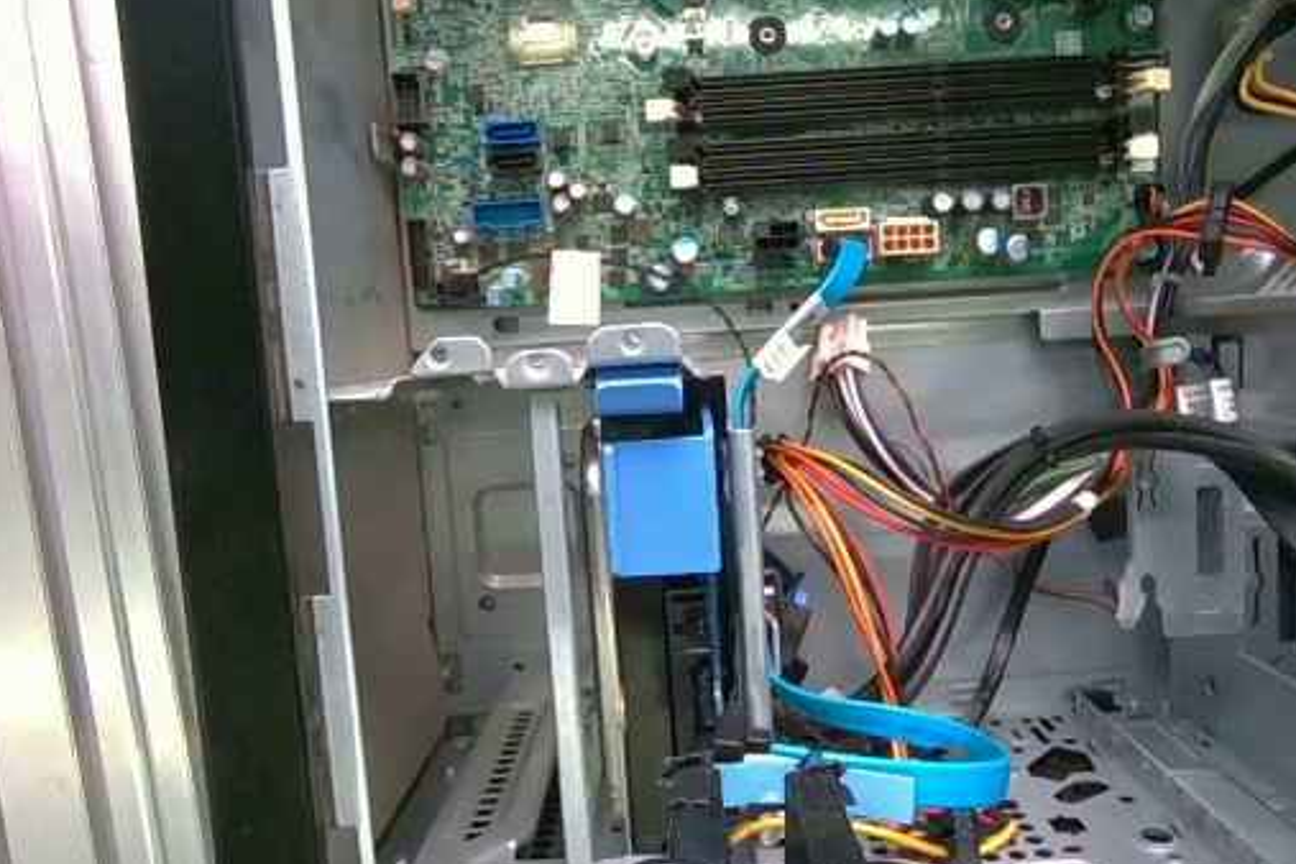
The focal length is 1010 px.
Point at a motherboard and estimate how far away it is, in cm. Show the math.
Location: (701, 47)
Edges: (389, 63), (1161, 43)
Span in pixels = √((1161 - 389)² + (63 - 43)²) = 772 px
True span ≈ 25.0 cm
Distance = focal length · true span / span in pixels = 1010 · 25.0 / 772 = 32.7 cm
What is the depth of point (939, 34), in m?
0.33
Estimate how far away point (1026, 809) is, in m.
0.29
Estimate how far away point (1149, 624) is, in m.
0.36
